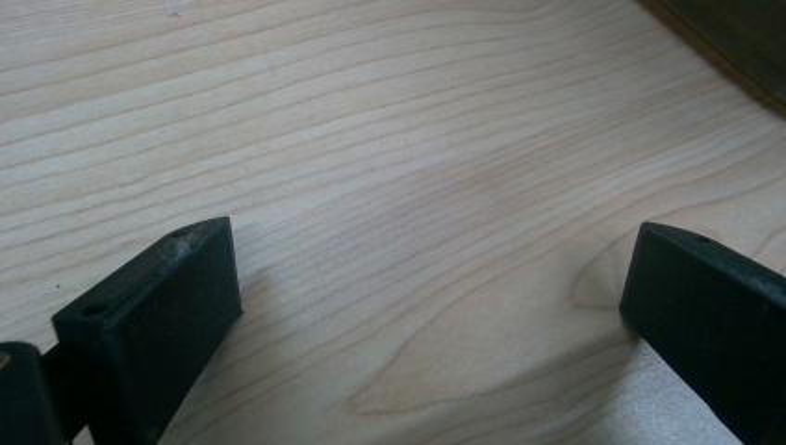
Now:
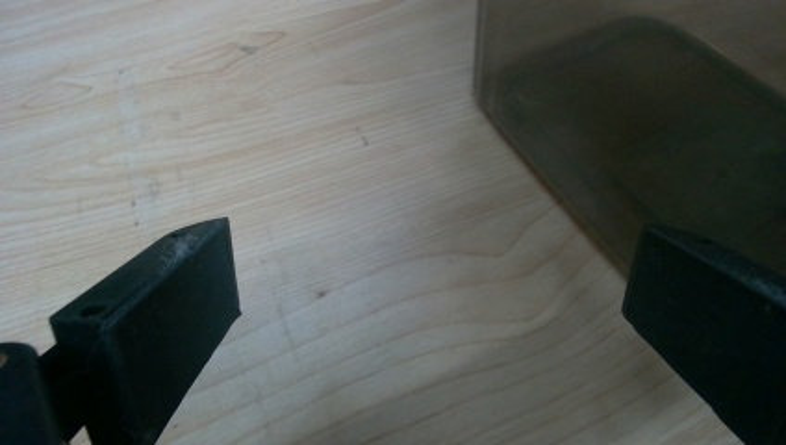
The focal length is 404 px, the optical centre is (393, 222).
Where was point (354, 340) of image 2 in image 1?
[358, 18]
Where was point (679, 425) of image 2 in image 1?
[661, 87]
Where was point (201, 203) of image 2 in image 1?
out of view
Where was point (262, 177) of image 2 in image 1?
out of view
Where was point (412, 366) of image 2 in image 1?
[412, 37]
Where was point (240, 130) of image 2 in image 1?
out of view
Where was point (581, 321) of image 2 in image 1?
[576, 16]
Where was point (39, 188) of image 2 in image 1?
out of view
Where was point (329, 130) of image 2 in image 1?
out of view
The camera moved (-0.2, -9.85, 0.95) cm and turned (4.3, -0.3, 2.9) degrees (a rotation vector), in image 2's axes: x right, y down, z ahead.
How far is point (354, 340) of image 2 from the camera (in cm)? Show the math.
Same point in image 1: (358, 18)
Lens distortion: small
With the camera's turn undone = (358, 18) rotated by (-4.3, 0.3, -2.9) degrees = (352, 57)
Parallax in y = 57 - 340 = -283 px
Pixels from centre = 57 - 222 = -165 px
Depth = (focal length · move down - pixels from centre · move ahead) / parallax = (404 · (-9.85) - (-165) · 0.95) / (-283) = (-3979.4 - (-156.75)) / (-283) = -3822.65 / (-283) = 13.5 cm
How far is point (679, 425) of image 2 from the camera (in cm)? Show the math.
Same point in image 1: (661, 87)
Lens distortion: small
With the camera's turn undone = (661, 87) rotated by (-4.3, 0.3, -2.9) degrees = (652, 106)
Parallax in y = 106 - 425 = -319 px
Pixels from centre = 106 - 222 = -116 px
Depth = (focal length · move down - pixels from centre · move ahead) / parallax = (404 · (-9.85) - (-116) · 0.95) / (-319) = (-3979.4 - (-110.2)) / (-319) = -3869.2 / (-319) = 12.1 cm
